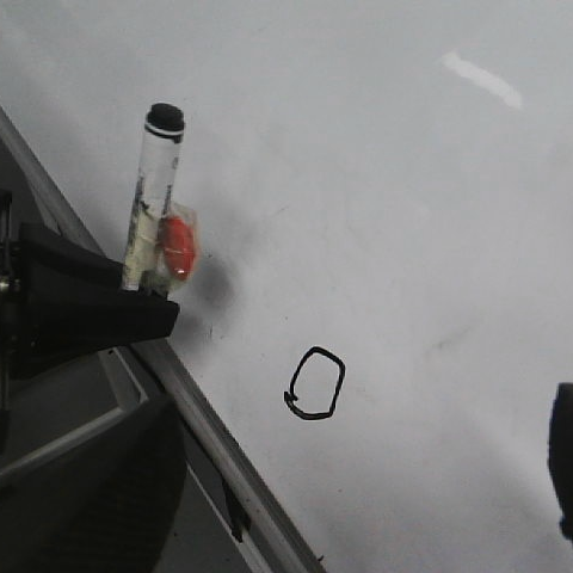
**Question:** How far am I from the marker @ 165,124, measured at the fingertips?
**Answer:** approx 6.6 in

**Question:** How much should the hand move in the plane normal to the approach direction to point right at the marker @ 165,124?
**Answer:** 3.1 in to the left, 1.8 in up

